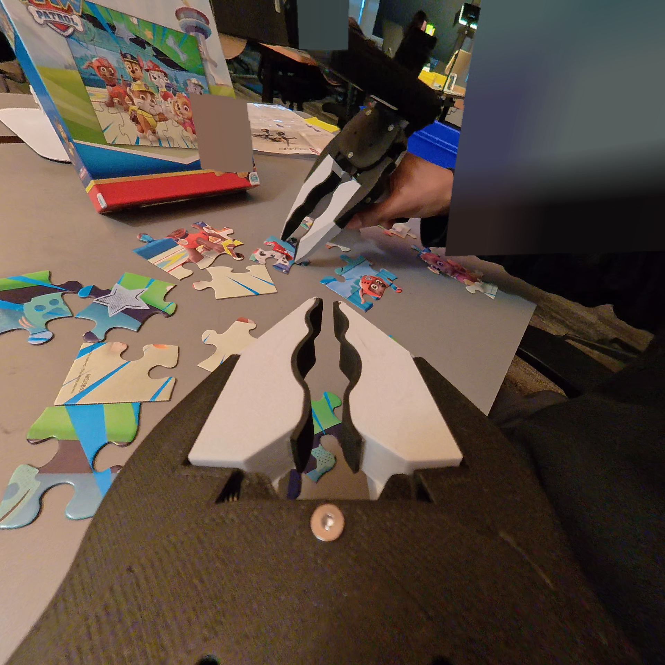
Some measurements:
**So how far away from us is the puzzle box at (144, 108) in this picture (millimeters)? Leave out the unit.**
269

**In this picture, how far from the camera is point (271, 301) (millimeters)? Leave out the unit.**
263

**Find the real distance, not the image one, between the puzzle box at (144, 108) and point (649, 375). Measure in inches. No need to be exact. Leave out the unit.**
19

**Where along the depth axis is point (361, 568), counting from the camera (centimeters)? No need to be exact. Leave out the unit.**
4

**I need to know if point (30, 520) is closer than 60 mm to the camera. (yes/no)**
no

